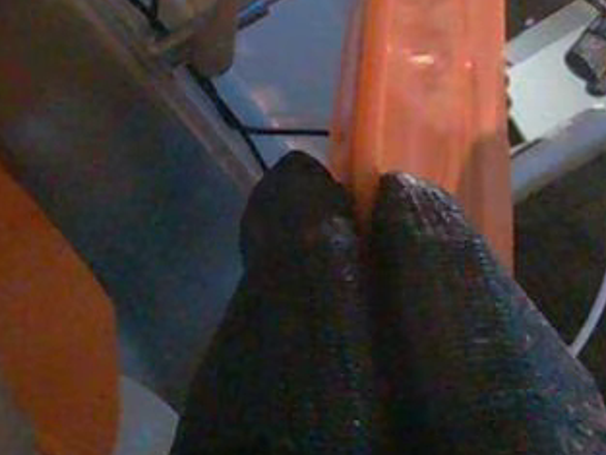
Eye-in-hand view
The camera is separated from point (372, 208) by 8.5 centimeters.
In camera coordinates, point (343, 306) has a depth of 6.9 centimeters.
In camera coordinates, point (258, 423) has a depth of 6.3 centimeters.
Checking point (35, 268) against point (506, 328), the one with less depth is point (506, 328).
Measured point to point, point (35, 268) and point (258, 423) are 49.0 centimeters apart.
